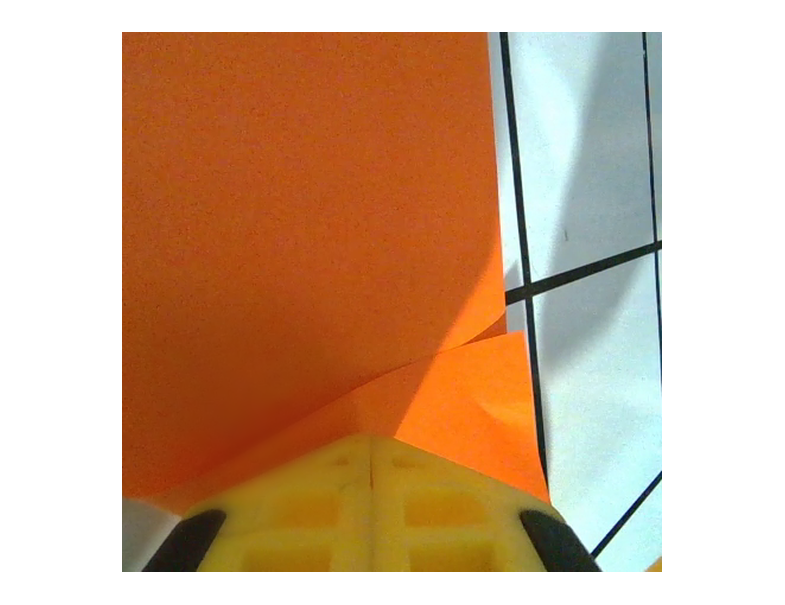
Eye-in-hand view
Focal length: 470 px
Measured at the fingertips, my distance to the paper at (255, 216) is 52 millimetres.
